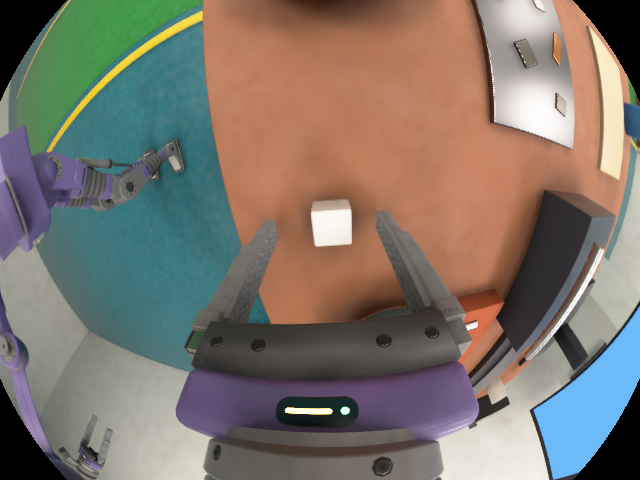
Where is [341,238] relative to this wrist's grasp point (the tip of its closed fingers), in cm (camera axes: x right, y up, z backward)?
(1.2, -1.1, 0.6)

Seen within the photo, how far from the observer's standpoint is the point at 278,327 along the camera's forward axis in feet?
0.202

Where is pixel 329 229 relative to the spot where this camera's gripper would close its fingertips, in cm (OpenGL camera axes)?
(0.2, -0.4, 1.0)

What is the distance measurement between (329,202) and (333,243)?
3.3cm

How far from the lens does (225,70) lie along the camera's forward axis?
0.117 metres

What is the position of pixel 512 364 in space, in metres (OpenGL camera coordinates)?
(0.686, -0.444, -0.425)

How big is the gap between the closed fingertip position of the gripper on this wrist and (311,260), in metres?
0.050

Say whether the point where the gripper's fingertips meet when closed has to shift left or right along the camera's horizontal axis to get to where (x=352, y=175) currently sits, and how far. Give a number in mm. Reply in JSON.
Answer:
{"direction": "right", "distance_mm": 21}

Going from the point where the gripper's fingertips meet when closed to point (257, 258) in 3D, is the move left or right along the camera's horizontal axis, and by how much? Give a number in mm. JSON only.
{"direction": "left", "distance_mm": 42}

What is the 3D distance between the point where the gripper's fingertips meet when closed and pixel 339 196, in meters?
0.026

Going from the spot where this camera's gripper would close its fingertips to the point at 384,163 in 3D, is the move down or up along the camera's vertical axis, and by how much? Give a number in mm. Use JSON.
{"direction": "up", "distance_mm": 49}

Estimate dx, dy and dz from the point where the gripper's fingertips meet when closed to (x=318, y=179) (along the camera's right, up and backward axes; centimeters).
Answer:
(-0.6, 3.6, 0.4)

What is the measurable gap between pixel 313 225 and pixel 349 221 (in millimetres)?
27

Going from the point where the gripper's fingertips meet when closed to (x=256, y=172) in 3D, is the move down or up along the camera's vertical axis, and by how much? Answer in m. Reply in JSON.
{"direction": "up", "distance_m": 0.043}

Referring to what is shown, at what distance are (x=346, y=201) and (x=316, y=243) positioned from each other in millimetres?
41

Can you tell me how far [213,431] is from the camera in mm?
31

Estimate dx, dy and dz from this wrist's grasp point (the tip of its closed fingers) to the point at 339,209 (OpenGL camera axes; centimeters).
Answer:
(0.9, 1.0, 1.6)

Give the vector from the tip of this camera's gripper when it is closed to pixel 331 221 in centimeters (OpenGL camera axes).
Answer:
(0.4, 0.1, 1.3)

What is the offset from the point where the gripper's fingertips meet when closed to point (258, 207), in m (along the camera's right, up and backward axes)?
(-0.059, 0.016, -0.009)

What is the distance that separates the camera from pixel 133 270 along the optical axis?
1282 millimetres
